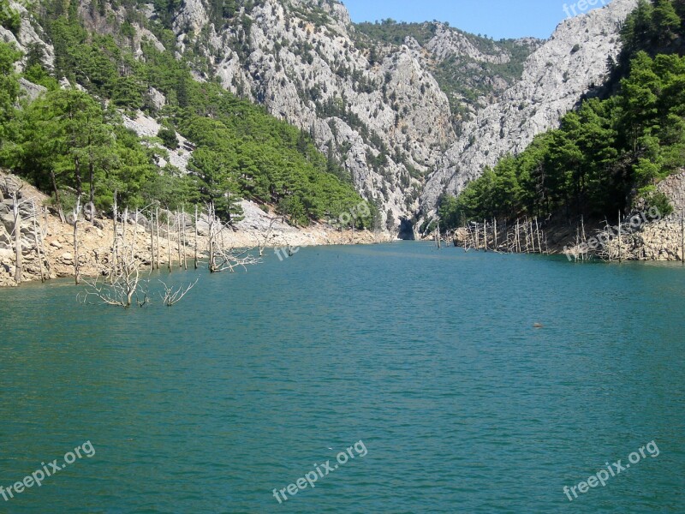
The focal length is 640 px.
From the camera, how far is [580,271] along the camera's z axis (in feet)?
233

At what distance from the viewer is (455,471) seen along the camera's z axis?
58.4 ft

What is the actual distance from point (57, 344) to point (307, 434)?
17.9 metres

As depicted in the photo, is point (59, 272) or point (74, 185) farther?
point (74, 185)

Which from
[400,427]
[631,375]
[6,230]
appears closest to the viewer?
[400,427]

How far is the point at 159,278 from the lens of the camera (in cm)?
6372

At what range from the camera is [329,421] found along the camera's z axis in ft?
71.3

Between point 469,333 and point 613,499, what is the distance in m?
20.6

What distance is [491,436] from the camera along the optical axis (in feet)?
66.7

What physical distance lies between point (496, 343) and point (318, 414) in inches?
575

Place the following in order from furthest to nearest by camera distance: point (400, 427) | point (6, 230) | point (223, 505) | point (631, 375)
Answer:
point (6, 230), point (631, 375), point (400, 427), point (223, 505)

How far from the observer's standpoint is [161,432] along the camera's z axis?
20703mm

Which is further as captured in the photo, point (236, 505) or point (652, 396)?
point (652, 396)

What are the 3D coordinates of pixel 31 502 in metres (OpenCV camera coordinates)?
(-7.81, 6.16, 16.12)

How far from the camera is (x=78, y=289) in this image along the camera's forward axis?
2072 inches

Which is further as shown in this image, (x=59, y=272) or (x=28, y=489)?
(x=59, y=272)

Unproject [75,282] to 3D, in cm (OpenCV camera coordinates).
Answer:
(-2300, 218, 5538)

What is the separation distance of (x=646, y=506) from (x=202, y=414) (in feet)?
46.1

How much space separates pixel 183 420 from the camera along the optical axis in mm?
21828

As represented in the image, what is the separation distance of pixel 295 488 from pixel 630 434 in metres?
11.0

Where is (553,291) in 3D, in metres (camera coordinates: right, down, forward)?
(17.92, 2.94, 54.53)

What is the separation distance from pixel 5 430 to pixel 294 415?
9316 millimetres

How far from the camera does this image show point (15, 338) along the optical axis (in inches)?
1314
